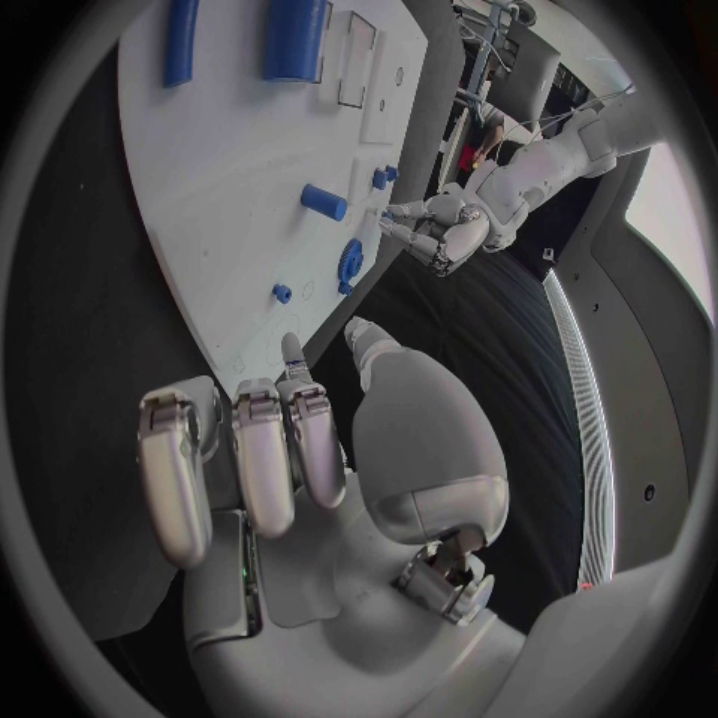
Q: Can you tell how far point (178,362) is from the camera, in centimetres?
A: 12.3 centimetres
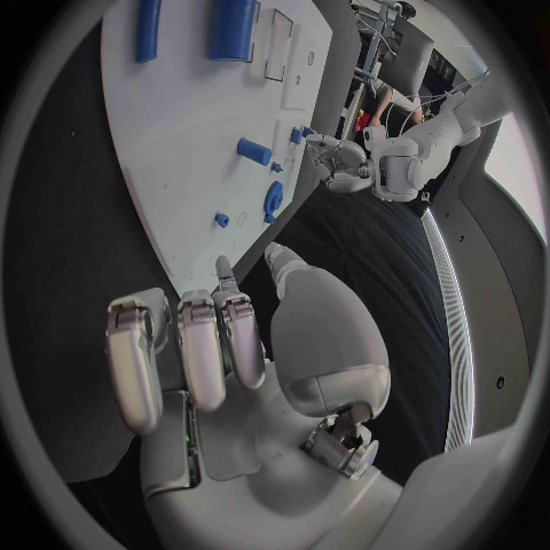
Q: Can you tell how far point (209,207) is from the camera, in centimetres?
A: 15.5 centimetres
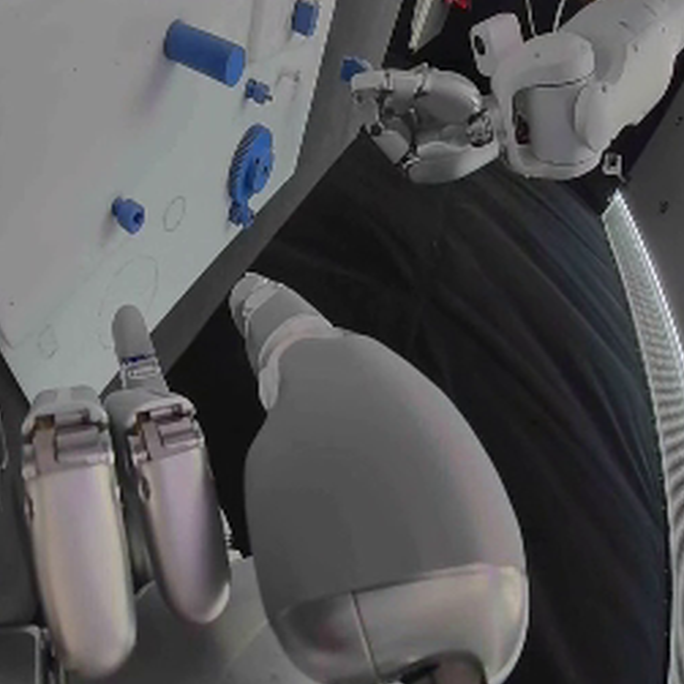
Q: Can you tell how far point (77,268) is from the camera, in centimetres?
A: 14.0 centimetres
